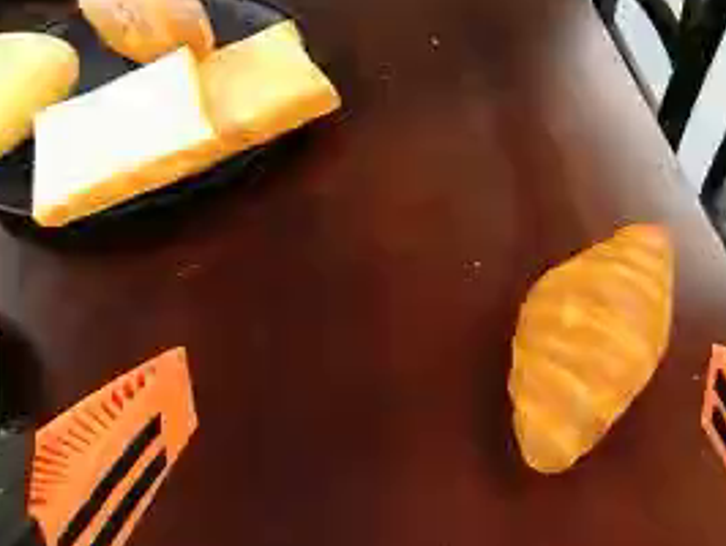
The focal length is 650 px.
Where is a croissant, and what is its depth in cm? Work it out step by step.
Location: (596, 318)
Edge pixels: (576, 459), (603, 242)
Size in pixels = sqrt((603 - 576)^2 + (459 - 242)^2) = 219 px
Real size ≈ 10.5 cm
Depth = focal length * real size / size in pixels = 650 * 10.5 / 219 = 31.2 cm
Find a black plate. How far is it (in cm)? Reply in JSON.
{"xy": [1, 181], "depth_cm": 40.9}
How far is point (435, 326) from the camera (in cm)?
33.8
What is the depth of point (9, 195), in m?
0.400
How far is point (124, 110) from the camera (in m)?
0.400
